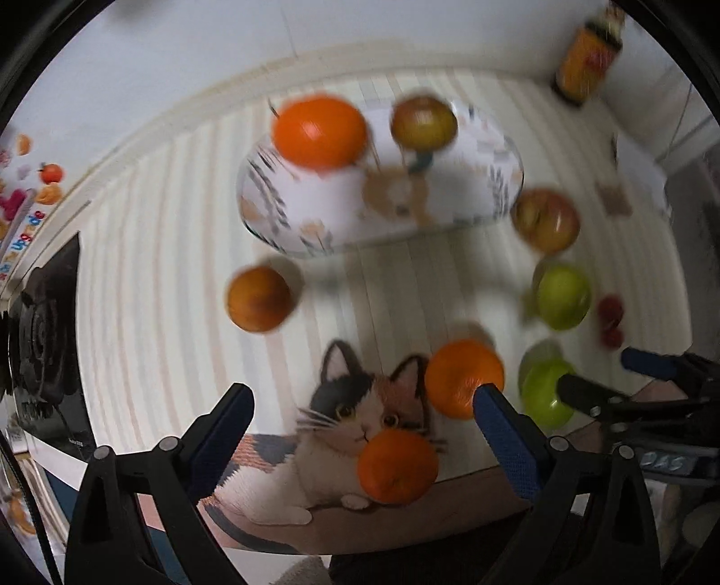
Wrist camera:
**Compute the depth of the brownish apple at (423, 122) in camera coordinates. Report lengths in inches.**
7.5 inches

**Measured from the camera, is the patterned plate at (450, 212) farther than the red-yellow apple at (547, 221)? True or false?**
True

**Tell me the depth offset from pixel (447, 401) to pixel (276, 500). Report lengths in inches.**
1.3 inches

**Depth of pixel (375, 144) from the viewer, in inches?**
9.5 inches

**What's the z-distance of pixel (496, 128) from the camera, in inches?**
8.6 inches

